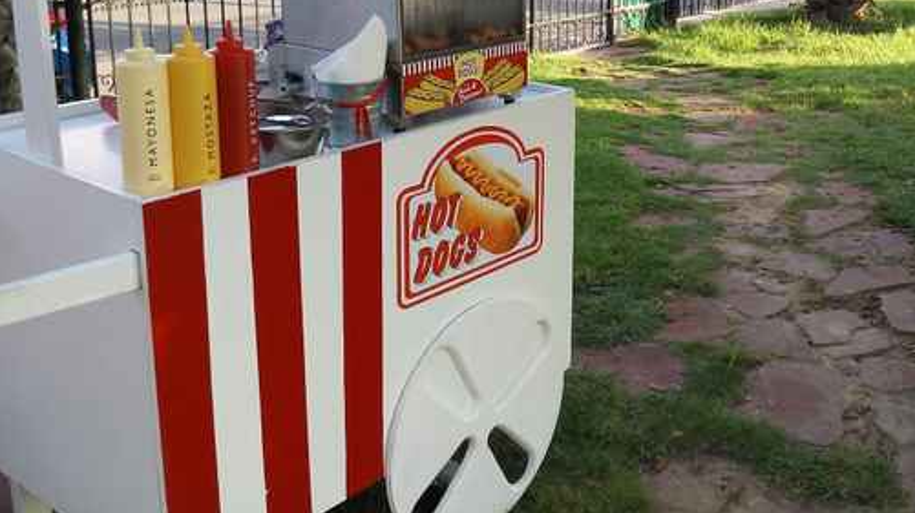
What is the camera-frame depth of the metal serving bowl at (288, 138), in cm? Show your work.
Opposite edges: (258, 133), (325, 133)
Actual span across the view ≈ 14.6 cm
Span in pixels = 325 - 258 = 67 px
Focal length ≈ 1100 px
Distance = focal length * actual span / span in pixels = 1100 * 14.6 / 67 = 239.7 cm
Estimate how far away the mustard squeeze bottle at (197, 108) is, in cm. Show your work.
Opposite edges: (187, 28), (196, 186)
Actual span across the view ≈ 31.9 cm
Span in pixels = sqrt((196 - 187)^2 + (186 - 28)^2) = 158 px
Distance = focal length * actual span / span in pixels = 1100 * 31.9 / 158 = 222.1 cm
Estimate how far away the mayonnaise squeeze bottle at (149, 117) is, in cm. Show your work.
Opposite edges: (140, 39), (149, 196)
Actual span across the view ≈ 30.8 cm
Span in pixels = sqrt((149 - 140)^2 + (196 - 39)^2) = 157 px
Distance = focal length * actual span / span in pixels = 1100 * 30.8 / 157 = 215.8 cm
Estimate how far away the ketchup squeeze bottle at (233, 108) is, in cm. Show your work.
Opposite edges: (228, 21), (238, 175)
Actual span across the view ≈ 32.1 cm
Span in pixels = sqrt((238 - 228)^2 + (175 - 21)^2) = 154 px
Distance = focal length * actual span / span in pixels = 1100 * 32.1 / 154 = 229.3 cm
